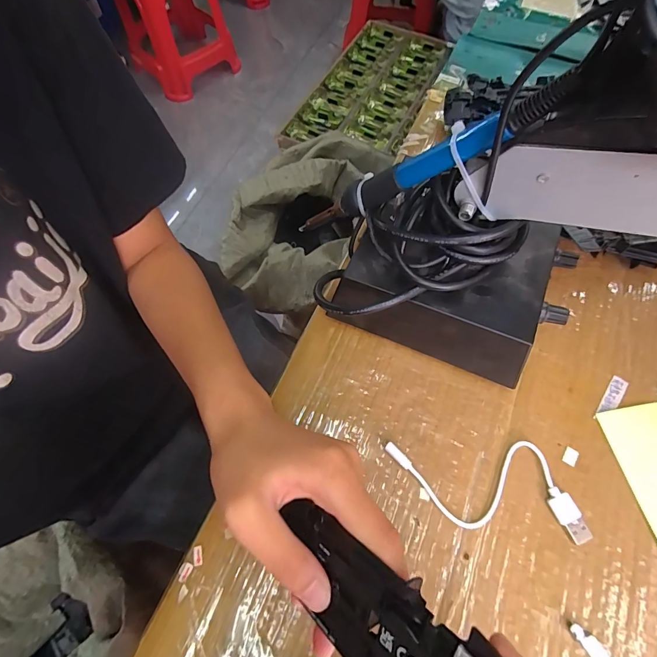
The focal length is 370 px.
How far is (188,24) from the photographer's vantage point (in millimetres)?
1577

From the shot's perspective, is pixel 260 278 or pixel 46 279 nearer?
pixel 46 279

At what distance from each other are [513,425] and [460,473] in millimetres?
50

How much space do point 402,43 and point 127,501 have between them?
1460mm

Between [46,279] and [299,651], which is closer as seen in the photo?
[299,651]

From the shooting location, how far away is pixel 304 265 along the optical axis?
74.1cm

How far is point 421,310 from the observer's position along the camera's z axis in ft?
0.773

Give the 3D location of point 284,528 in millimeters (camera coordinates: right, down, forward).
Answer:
(-20, 90, 171)

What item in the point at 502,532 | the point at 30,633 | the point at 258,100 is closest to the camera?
the point at 502,532

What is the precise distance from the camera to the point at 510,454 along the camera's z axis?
24.5 centimetres

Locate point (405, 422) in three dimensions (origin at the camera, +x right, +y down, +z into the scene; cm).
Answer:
(5.2, 6.3, 25.5)

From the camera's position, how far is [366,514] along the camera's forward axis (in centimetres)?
16.6

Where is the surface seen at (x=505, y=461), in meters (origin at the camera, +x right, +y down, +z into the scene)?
(0.115, 0.086, 0.245)

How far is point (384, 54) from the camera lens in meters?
1.204

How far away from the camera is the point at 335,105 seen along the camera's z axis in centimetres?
111.6

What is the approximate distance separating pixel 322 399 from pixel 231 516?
10.9 cm

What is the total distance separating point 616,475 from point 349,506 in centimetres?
19.1

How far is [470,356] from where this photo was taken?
24.7 cm

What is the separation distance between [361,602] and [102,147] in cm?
29.1

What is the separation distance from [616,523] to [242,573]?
22.6 centimetres

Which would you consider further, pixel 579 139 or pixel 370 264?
pixel 370 264

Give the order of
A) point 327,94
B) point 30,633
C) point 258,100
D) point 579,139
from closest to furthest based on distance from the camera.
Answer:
point 579,139
point 30,633
point 327,94
point 258,100

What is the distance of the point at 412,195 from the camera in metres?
0.234
